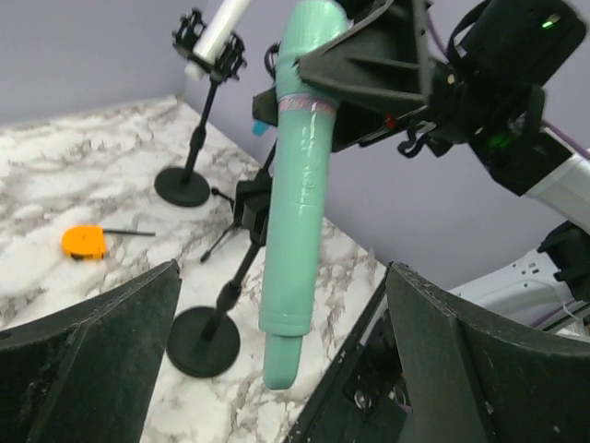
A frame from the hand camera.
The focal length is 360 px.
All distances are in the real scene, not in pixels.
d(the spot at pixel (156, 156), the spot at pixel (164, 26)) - 12 in
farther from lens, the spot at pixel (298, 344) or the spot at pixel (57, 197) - The spot at pixel (57, 197)
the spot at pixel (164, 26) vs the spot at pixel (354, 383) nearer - The spot at pixel (354, 383)
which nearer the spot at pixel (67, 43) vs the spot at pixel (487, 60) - The spot at pixel (487, 60)
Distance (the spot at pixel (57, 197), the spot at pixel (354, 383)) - 23 in
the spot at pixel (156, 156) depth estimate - 30 in
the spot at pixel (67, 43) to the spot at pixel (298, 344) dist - 29 in
